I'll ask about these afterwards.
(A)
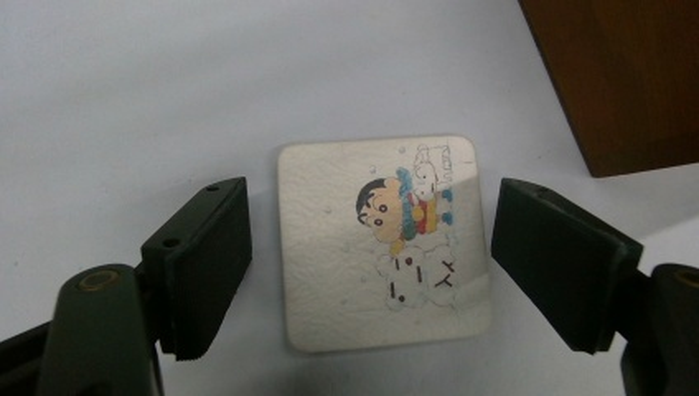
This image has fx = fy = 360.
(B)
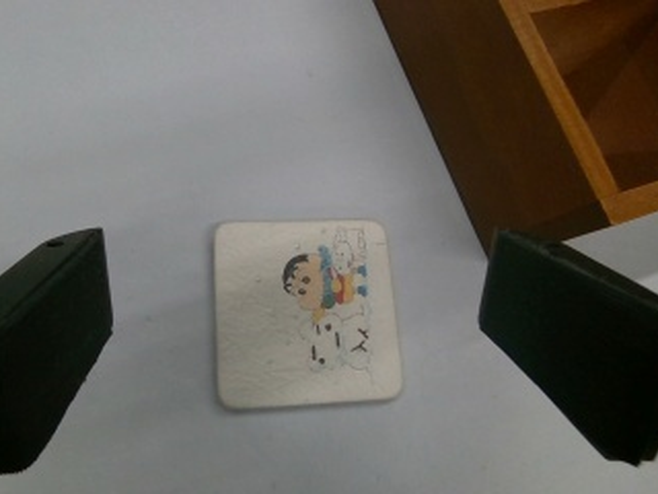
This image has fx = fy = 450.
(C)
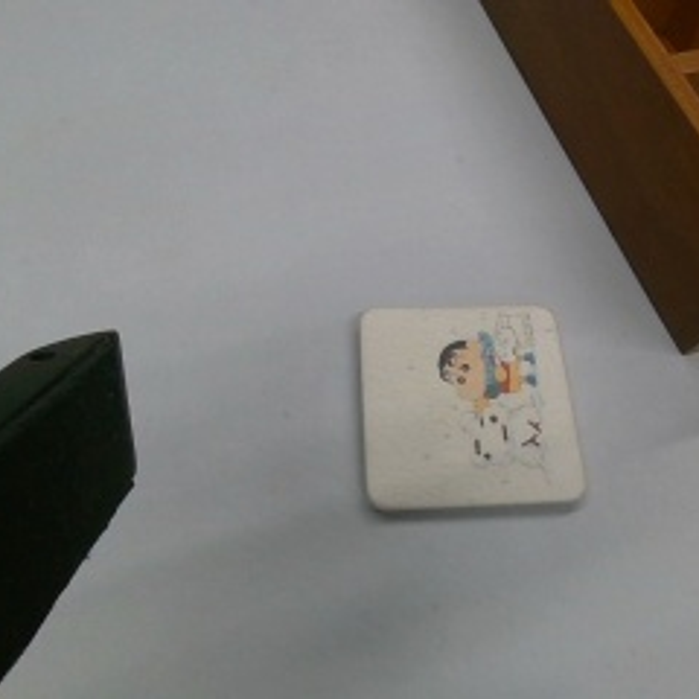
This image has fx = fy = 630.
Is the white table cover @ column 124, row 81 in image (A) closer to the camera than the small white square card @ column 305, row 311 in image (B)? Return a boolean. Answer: true
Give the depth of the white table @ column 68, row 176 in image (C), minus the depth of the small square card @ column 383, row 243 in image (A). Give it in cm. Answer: 9.7 centimetres
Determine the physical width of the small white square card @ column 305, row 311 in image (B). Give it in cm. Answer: 5.7 centimetres
